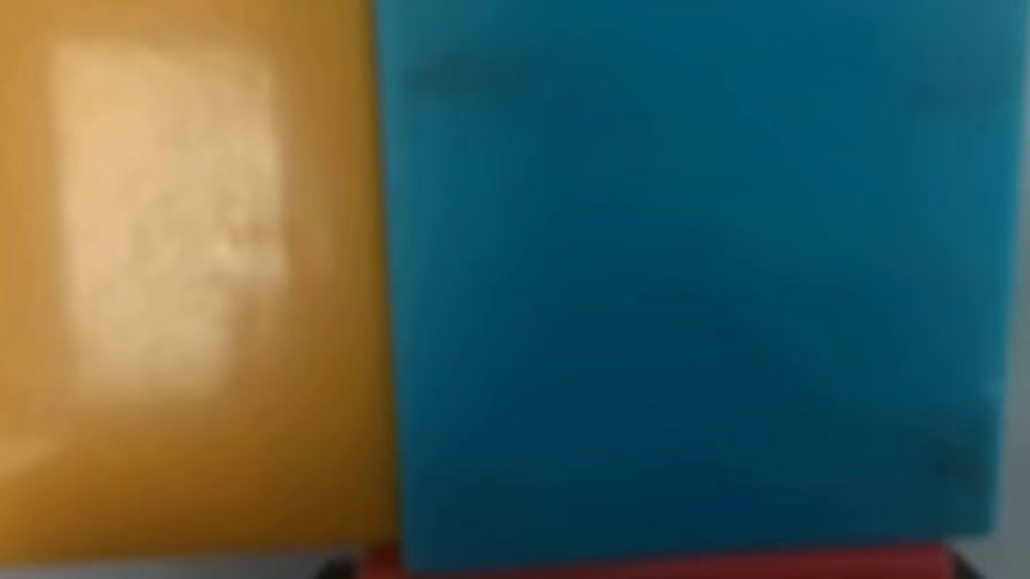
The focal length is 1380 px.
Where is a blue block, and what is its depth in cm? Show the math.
Position in the image: (700, 184)
Edges: (391, 258), (1010, 253)
Apparent size = sqrt((1010 - 391)^2 + (258 - 253)^2) = 619 px
Physical size ≈ 4.1 cm
Distance from the camera = focal length * physical size / apparent size = 1380 * 4.1 / 619 = 9.1 cm
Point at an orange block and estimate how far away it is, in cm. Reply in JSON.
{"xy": [113, 256], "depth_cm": 9.4}
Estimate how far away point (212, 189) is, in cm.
9.3
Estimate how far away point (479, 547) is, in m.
0.097
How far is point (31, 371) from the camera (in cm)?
9.5
